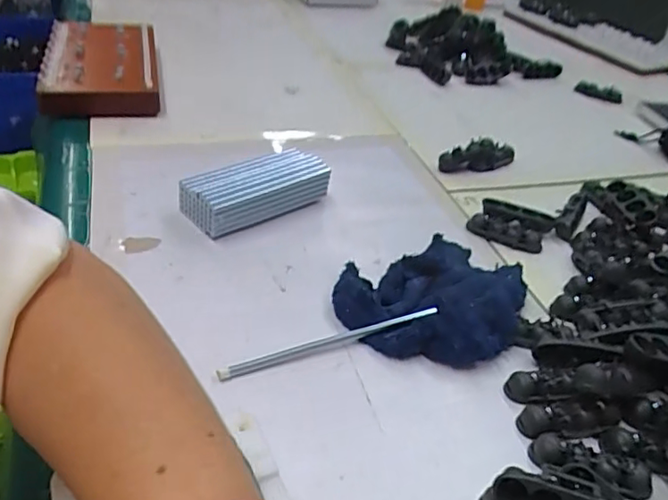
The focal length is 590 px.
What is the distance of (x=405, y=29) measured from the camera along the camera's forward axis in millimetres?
915

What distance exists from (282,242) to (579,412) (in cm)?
24.5

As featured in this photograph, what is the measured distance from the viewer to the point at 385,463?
0.320 metres

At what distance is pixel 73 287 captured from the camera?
0.229 meters

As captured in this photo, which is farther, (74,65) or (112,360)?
(74,65)

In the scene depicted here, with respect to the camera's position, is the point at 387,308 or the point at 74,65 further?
the point at 74,65

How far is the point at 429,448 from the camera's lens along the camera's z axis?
1.084ft

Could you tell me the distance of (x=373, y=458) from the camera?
1.053 ft

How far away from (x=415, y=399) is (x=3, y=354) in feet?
0.758

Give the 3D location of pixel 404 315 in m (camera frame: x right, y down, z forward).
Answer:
(0.048, 0.045, 0.400)

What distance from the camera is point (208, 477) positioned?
0.612ft

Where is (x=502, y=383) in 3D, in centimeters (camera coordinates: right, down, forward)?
(10.7, 8.5, 37.3)

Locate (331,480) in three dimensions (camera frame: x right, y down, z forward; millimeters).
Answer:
(-1, 121, 308)

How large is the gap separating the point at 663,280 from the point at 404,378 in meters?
0.224

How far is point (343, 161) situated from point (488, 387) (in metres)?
0.316

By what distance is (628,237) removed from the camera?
0.522 m

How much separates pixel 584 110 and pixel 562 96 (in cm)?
4.6

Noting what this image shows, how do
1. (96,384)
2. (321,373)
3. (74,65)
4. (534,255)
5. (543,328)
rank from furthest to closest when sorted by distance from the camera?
(74,65) → (534,255) → (543,328) → (321,373) → (96,384)

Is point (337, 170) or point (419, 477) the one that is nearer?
point (419, 477)

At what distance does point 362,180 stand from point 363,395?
280mm

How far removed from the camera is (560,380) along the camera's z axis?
36.9 centimetres

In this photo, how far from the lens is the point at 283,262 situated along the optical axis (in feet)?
1.471

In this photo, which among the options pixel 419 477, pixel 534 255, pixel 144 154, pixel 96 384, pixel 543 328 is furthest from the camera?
pixel 144 154
